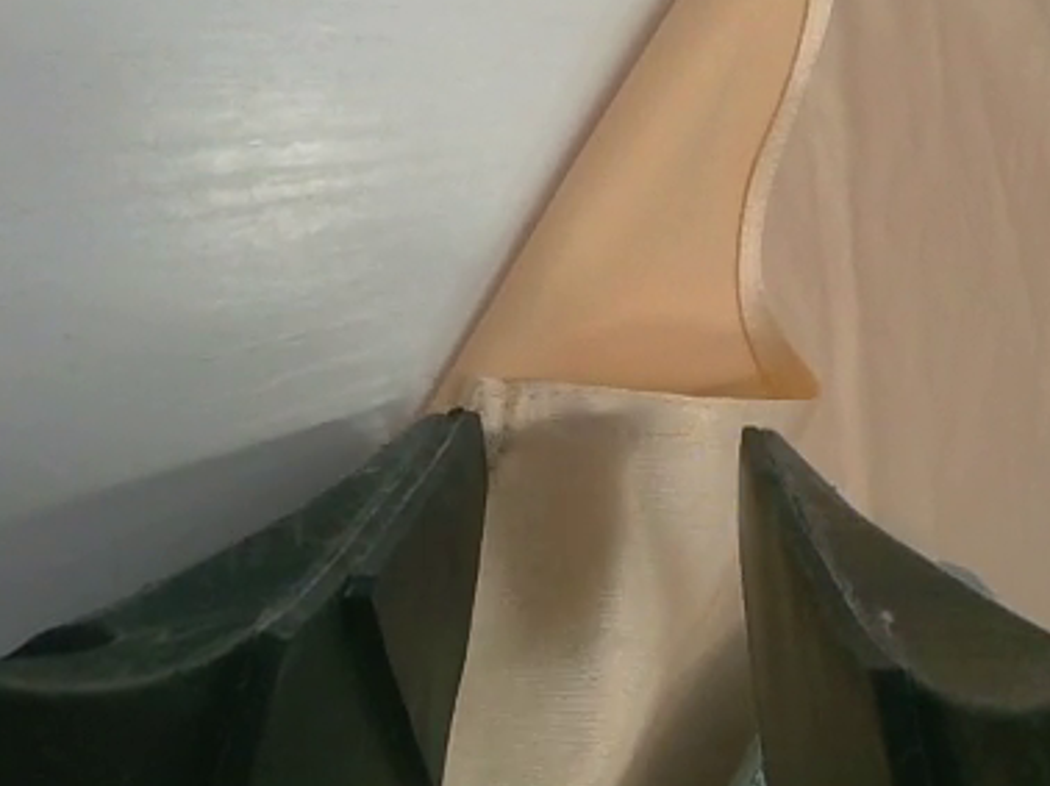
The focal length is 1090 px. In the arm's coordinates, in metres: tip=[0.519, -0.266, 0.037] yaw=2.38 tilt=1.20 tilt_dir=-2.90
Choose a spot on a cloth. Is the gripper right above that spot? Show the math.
Cloth: at (829, 229)
Where the gripper would land: (522, 432)
Error right in the picture: about 0.106 m
Error up in the picture: about 0.039 m
Picture right, in the arm's axes = (cos(yaw), sin(yaw)) = (cos(2.38), sin(2.38)) = (-0.724, 0.690)
Picture up, in the arm's axes = (-sin(yaw), cos(yaw)) = (-0.690, -0.724)
Move = error right * picture right + error up * picture up = 0.106 * (-0.724, 0.690) + 0.039 * (-0.690, -0.724) = (-0.104, 0.045) m
Goal = tip + move = (0.519, -0.266) + (-0.104, 0.045) = (0.415, -0.221) m
Distance to move = sqrt((-0.104)^2 + 0.045^2) = 0.113 m
Lined up (within 0.02 m)? 0.113 >= 0.02, so no
